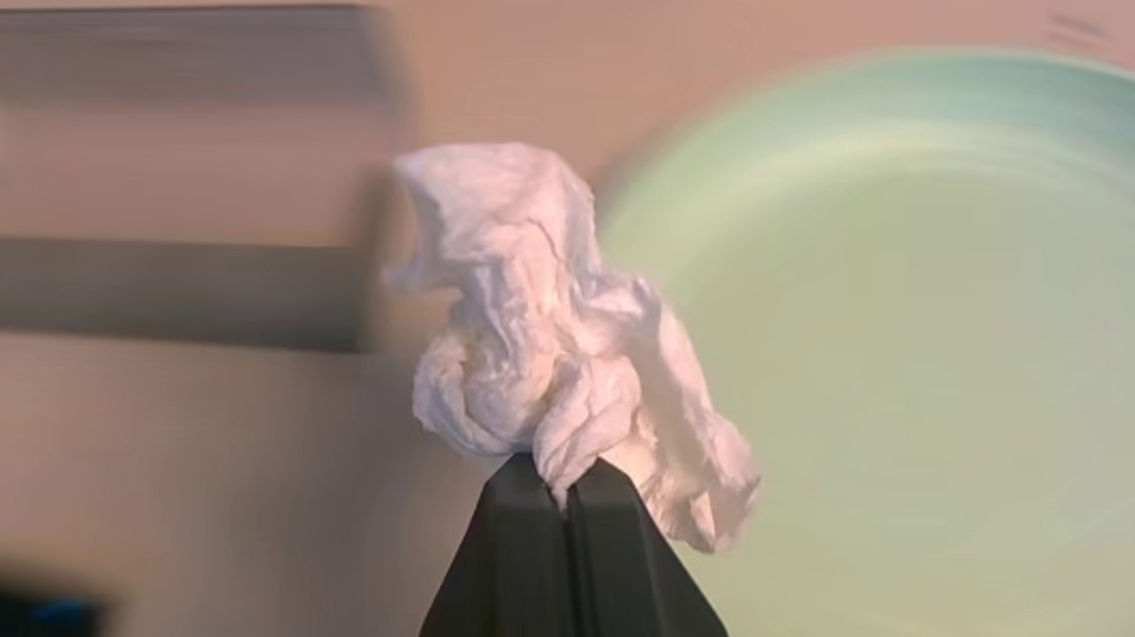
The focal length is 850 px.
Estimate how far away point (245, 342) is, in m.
0.267
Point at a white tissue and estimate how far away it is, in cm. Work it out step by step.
Position in the image: (563, 359)
Edges: (440, 436), (652, 289)
Size in pixels = √((652 − 440)² + (436 − 289)²) = 258 px
Real size ≈ 3.8 cm
Depth = focal length × real size / size in pixels = 850 × 3.8 / 258 = 12.5 cm
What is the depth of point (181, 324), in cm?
26.5
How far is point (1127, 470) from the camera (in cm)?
20.6
